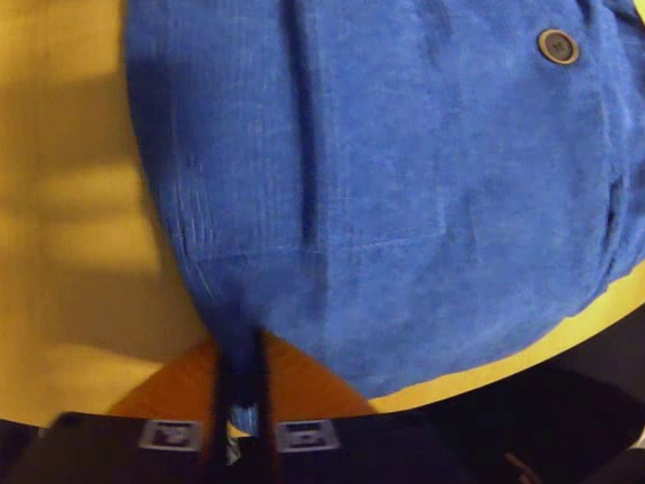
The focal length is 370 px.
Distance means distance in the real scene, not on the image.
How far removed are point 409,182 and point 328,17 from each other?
3.28 inches

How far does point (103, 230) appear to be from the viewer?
0.402 ft

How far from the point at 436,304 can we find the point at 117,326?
141 mm

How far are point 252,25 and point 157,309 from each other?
0.441 ft

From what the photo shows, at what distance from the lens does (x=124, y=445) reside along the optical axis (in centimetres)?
5.9

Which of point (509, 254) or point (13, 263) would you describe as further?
point (509, 254)

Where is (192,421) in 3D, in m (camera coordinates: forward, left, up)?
(0.076, 0.029, -0.051)

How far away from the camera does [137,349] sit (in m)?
0.14

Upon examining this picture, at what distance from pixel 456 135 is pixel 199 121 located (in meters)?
0.11

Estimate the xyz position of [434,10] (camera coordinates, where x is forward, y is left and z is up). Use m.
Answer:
(0.137, -0.061, 0.120)

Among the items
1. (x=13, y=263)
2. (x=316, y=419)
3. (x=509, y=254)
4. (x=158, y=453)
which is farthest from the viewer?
(x=509, y=254)

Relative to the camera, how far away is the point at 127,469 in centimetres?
5.2

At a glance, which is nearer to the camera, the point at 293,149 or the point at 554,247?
the point at 293,149

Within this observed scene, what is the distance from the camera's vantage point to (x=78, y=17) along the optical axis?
10.5 centimetres

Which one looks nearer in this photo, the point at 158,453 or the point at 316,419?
the point at 158,453

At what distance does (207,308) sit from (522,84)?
0.644 ft

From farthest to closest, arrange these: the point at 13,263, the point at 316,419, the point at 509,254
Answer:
the point at 509,254 > the point at 13,263 > the point at 316,419

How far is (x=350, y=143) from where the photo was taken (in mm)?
135

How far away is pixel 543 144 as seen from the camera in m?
0.17

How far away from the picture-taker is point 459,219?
15.7cm

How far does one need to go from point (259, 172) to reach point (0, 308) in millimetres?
140

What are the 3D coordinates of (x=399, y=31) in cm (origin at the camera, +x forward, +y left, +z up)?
(13.3, -3.9, 10.1)

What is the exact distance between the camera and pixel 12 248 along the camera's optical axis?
11.6 centimetres
